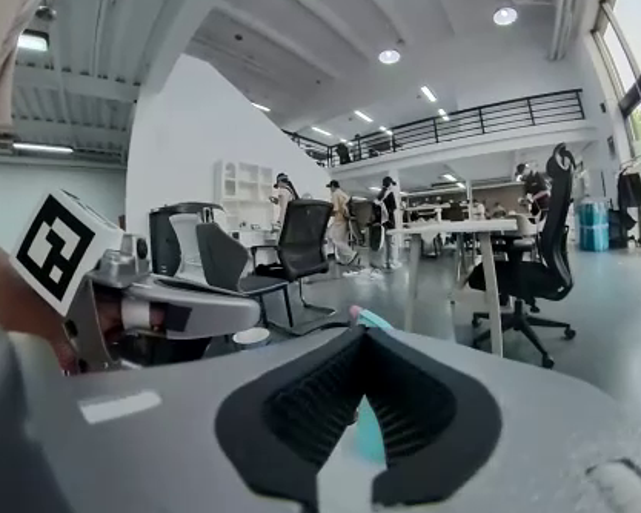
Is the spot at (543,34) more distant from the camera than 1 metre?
yes

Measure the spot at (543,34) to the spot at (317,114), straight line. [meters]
6.96

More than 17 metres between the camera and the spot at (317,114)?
no

